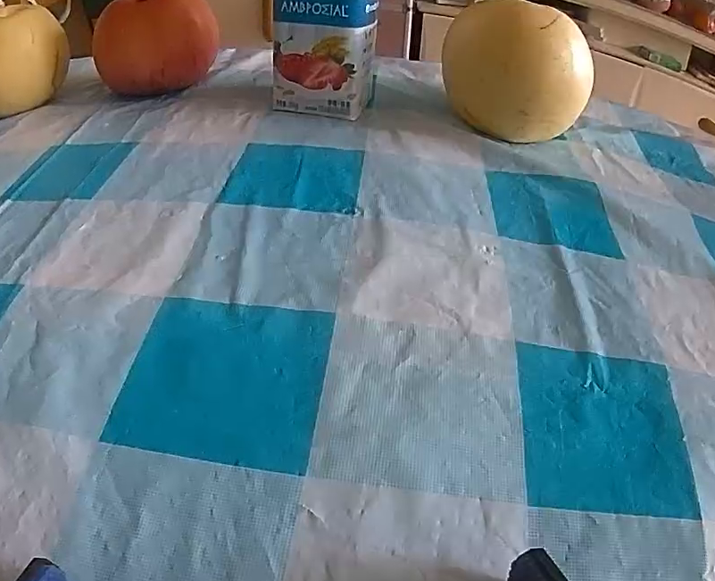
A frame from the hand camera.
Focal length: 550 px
**Does the gap between the lens and point <228, 185> exceed 500 mm? Answer in JSON.**
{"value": false}

**What's the depth to point <386, 260>? Give it in mm. Answer in JSON.**
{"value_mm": 189}

**For my depth test, please say which of point <320, 449> and point <256, 93> is the farther object. Answer in JSON.**
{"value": "point <256, 93>"}

**Depth order question: does point <412, 527> come after point <69, 279> going away from the camera? Answer in JSON.**
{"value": false}

